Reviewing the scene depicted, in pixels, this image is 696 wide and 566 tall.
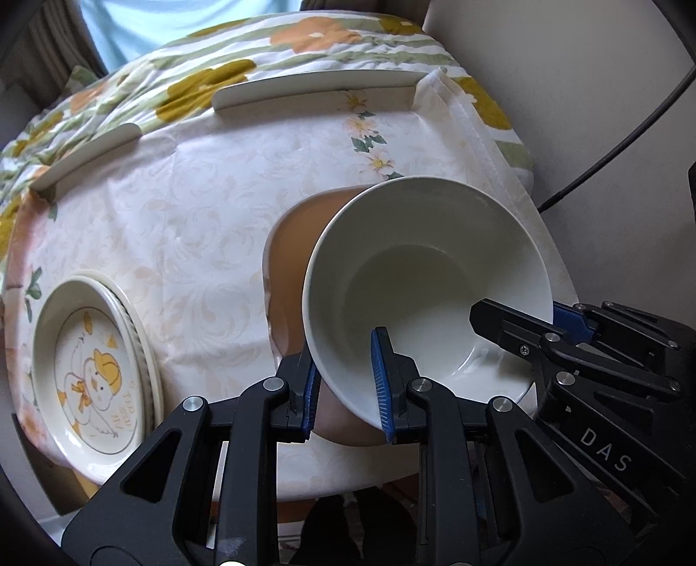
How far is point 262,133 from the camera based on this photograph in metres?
0.246

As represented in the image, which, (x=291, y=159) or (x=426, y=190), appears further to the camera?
(x=291, y=159)

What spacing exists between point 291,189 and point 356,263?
0.128 meters

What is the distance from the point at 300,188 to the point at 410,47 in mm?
843

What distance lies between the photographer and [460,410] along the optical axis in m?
0.067

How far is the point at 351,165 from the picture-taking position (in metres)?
0.241

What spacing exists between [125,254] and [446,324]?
0.903ft

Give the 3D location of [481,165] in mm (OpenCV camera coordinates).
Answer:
(128, -98, 218)

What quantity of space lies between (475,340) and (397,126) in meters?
0.240

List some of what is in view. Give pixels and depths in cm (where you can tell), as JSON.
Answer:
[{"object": "cream patterned tablecloth", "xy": [195, 217], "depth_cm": 20.9}, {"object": "white bowl", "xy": [426, 261], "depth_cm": 14.4}, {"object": "flowered quilt", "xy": [304, 39]}, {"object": "black cable", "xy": [615, 150]}]

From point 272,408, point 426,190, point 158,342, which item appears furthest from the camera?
point 158,342

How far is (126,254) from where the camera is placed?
0.622 feet

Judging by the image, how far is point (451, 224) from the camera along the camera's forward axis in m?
0.132

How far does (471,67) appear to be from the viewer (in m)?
0.728

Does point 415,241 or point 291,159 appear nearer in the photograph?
point 415,241

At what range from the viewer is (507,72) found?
0.572 meters

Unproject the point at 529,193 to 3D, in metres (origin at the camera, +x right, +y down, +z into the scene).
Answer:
(0.454, -0.186, 0.533)

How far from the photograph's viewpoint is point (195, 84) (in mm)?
512
